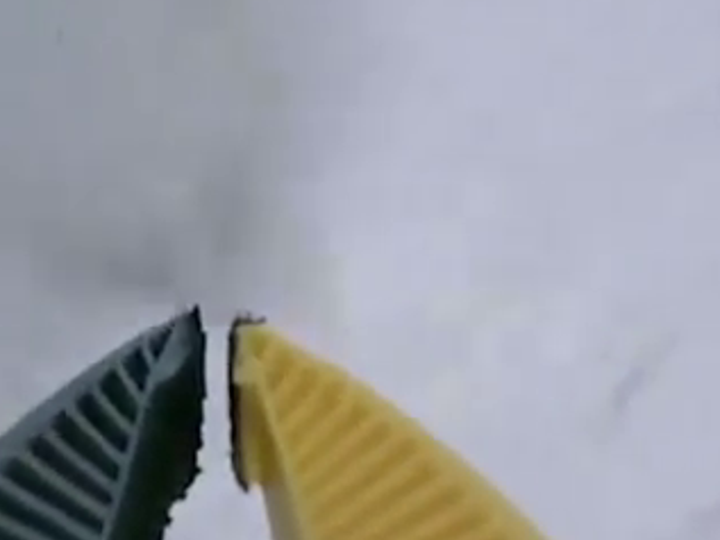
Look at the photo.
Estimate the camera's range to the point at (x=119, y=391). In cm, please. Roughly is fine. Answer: 11 cm
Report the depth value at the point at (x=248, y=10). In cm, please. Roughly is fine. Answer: 13 cm
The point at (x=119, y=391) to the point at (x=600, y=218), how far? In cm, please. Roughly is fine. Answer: 7 cm
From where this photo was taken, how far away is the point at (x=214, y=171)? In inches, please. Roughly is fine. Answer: 5 in
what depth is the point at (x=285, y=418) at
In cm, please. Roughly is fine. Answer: 12 cm
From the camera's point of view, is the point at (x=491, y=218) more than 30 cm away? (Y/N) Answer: N
